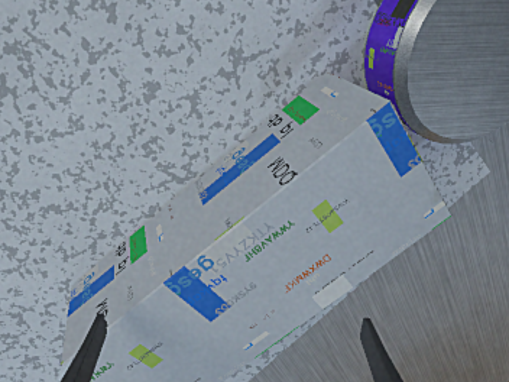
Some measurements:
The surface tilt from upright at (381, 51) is 0 deg.
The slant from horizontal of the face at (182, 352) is 0 deg.
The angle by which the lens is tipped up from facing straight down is 31 deg.
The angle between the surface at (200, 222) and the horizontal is 90 deg.
